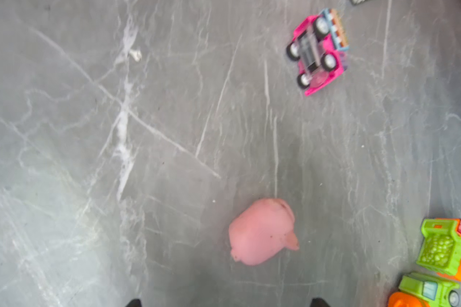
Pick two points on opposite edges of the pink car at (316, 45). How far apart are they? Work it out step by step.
Real size ≈ 4.7 cm
Edges: (305, 19), (331, 81)
Size in the image = √((331 - 305)² + (81 - 19)²) = 67 px
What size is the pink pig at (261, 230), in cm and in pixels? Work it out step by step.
Real size ≈ 4.0 cm
Edges: (230, 242), (294, 218)
Size in the image = √((294 - 230)² + (242 - 218)²) = 68 px
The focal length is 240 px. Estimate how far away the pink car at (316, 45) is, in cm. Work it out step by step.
Depth = focal length · real size / size in the image = 240 · 4.7 / 67 = 16.8 cm
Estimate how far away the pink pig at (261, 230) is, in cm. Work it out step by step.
Depth = focal length · real size / size in the image = 240 · 4.0 / 68 = 14.1 cm
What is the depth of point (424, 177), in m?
0.219
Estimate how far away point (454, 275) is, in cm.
18.8
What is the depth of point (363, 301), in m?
0.186
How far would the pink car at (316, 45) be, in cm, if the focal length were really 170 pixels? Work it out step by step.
Depth = focal length · real size / size in the image = 170 · 4.7 / 67 = 11.9 cm
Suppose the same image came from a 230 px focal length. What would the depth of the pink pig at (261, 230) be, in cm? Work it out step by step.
Depth = focal length · real size / size in the image = 230 · 4.0 / 68 = 13.5 cm
